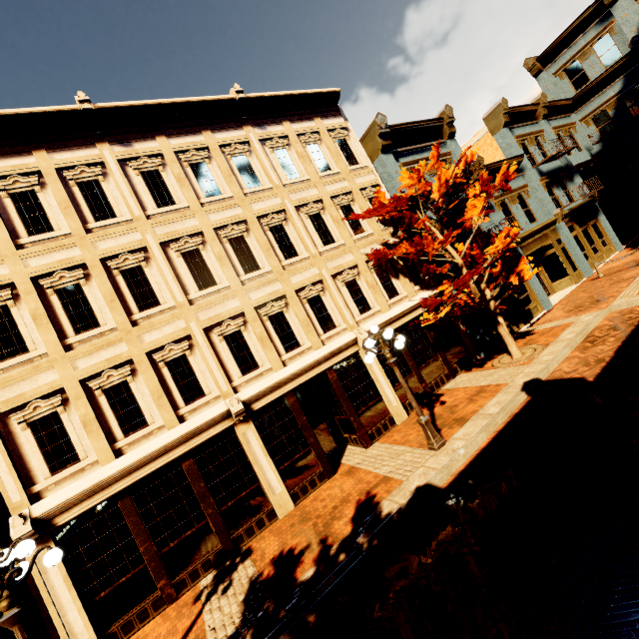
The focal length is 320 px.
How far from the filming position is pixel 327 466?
10.1 m

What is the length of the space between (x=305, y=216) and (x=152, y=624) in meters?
12.6

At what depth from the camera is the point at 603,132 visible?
907 inches

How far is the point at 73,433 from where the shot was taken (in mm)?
7945

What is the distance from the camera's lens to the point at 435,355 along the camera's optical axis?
43.3ft

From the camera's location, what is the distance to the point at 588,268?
18.5 m

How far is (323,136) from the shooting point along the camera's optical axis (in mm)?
13727

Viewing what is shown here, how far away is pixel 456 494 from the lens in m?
6.65

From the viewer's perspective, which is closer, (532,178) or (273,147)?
(273,147)

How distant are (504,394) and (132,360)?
10.8 meters

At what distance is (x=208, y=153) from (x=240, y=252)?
3925 millimetres

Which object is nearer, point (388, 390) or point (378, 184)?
point (388, 390)

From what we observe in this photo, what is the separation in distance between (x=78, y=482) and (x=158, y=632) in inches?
148

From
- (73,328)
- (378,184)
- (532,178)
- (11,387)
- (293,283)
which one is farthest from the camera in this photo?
(532,178)

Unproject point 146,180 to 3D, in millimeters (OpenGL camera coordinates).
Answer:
(-5625, 4523, -10375)

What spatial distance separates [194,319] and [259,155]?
6872mm

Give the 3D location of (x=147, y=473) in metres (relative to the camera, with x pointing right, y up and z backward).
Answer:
(-4.39, -3.93, -8.14)

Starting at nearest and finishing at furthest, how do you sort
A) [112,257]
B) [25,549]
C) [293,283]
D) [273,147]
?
[25,549] < [112,257] < [293,283] < [273,147]

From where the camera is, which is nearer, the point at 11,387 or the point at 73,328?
the point at 11,387

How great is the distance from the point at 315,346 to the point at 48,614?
438 inches

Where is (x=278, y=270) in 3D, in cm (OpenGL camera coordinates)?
(-145, 173, -1118)

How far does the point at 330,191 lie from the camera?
1308 centimetres

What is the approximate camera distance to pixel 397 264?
44.2ft
